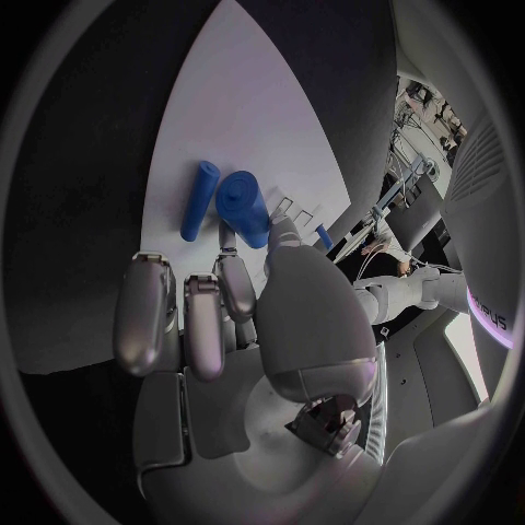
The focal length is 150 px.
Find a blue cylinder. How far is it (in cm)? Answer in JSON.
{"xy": [208, 175], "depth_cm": 8.2}
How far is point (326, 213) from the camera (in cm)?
25.9
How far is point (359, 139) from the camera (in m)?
0.148
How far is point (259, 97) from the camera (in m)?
0.069
